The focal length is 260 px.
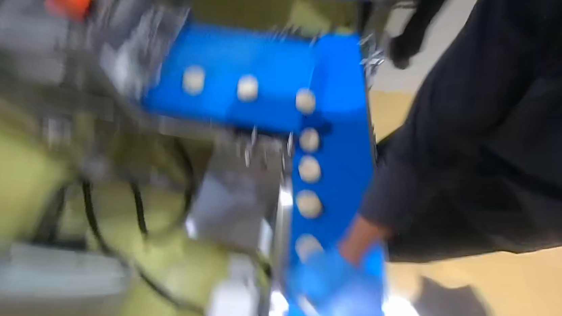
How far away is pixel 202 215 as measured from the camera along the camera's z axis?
1.192 metres

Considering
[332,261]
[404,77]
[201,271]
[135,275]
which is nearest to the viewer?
[332,261]

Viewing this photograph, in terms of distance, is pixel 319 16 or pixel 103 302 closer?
pixel 103 302

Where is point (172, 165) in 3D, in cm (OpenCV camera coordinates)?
(-47.8, 3.4, 113.2)

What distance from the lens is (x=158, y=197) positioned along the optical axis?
1236 mm

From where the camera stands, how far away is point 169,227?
123.4cm

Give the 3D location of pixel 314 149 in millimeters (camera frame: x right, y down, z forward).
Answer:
(86, -23, 652)

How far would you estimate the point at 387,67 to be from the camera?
1678 millimetres

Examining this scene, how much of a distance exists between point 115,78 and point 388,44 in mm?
1642

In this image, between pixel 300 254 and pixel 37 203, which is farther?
pixel 37 203

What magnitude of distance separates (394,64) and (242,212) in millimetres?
1341

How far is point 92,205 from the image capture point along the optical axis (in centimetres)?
114.4

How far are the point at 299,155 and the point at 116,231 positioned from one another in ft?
3.212

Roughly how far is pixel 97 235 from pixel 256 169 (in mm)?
730

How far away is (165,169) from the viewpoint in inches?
44.52

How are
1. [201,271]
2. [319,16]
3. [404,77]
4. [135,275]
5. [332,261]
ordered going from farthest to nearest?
[319,16], [404,77], [201,271], [135,275], [332,261]

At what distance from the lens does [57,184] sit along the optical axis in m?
1.147

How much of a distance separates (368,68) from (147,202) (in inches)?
44.03

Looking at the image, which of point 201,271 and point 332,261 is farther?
point 201,271

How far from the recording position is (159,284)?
1.093 m

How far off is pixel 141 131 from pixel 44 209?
2.682 ft

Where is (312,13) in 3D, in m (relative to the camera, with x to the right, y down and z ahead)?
(0.261, -1.204, 2.129)

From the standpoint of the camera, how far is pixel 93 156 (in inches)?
47.06
